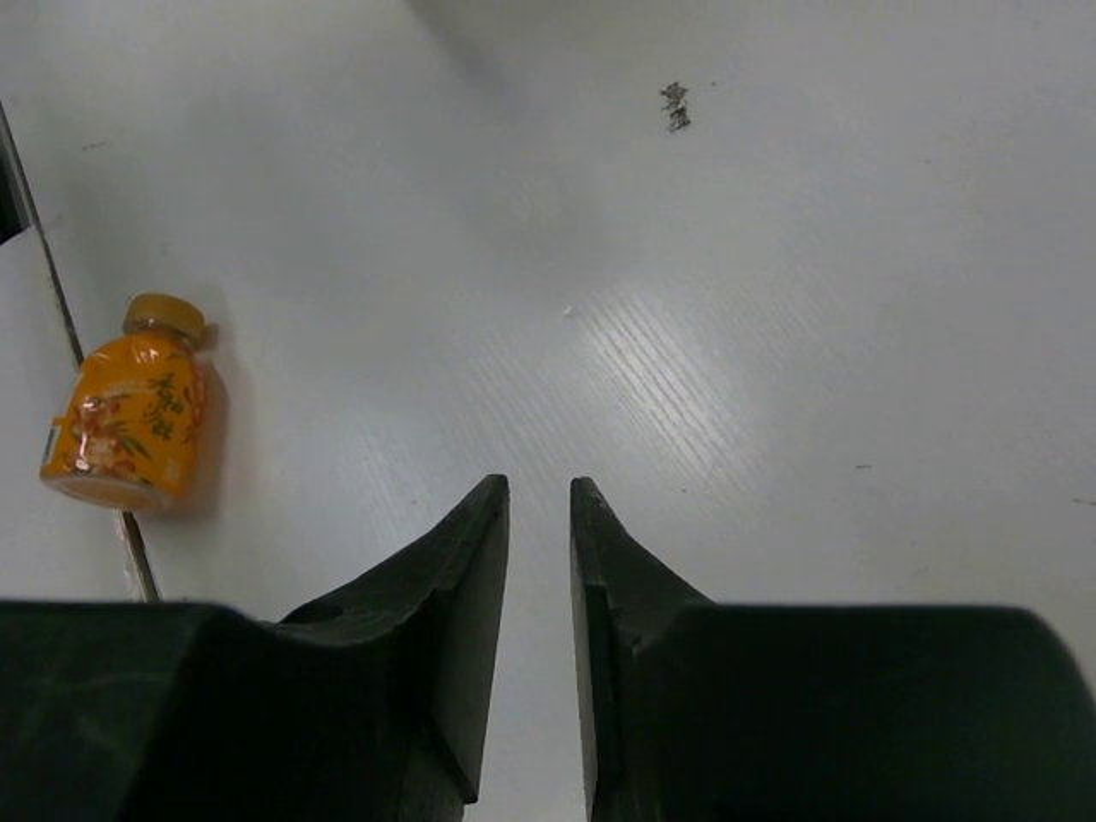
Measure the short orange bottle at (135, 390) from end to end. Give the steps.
Actual span ≈ 12.0 cm
Edges: (107, 506), (159, 295)
Span in pixels = √((159 − 107)² + (506 − 295)²) = 217 px
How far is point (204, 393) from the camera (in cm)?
38.2
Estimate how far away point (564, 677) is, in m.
0.296
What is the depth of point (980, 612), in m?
0.034
